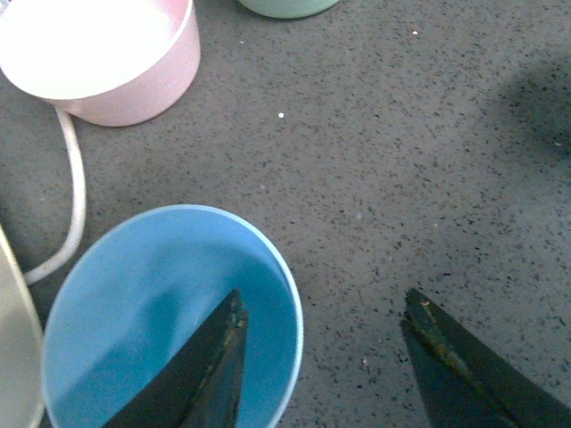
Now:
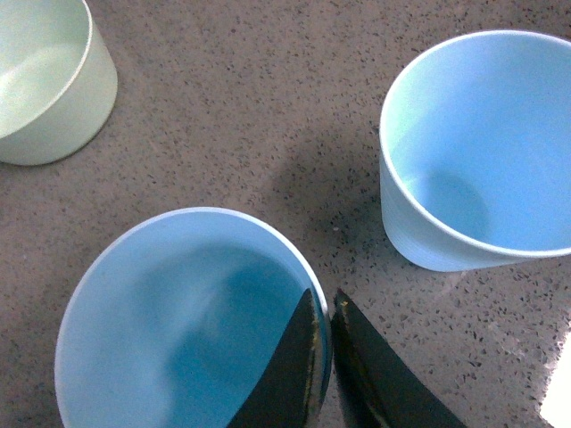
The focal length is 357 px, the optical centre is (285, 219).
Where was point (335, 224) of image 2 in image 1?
[557, 140]
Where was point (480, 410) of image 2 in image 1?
out of view
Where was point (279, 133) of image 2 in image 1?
[515, 49]
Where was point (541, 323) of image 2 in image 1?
out of view
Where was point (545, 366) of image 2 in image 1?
out of view
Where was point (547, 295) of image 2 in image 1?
out of view
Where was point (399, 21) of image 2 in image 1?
out of view
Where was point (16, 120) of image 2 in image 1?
out of view
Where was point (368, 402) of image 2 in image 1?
on the gripper
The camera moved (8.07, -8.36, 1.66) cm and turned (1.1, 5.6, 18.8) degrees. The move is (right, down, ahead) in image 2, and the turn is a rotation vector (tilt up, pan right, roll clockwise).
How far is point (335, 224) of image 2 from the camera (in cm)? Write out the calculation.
Match in image 1: (557, 140)
Lens distortion: small
With the camera's turn undone = (557, 140) rotated by (-1.1, -5.6, -18.8) degrees = (470, 79)
Shift in y = 79 − 224 = -145 px
Pixels from centre = 79 − 219 = -140 px
Depth = (focal length × move down − pixels from centre × move ahead) / shift = (357 × (-8.36) − (-140) × 1.66) / (-145) = (-2984.52 − (-232.4)) / (-145) = -2752.12 / (-145) = 19.0 cm
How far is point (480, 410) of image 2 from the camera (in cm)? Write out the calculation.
Match in image 1: out of view, so can't triangulate
Estimated depth ≈ 15.3 cm
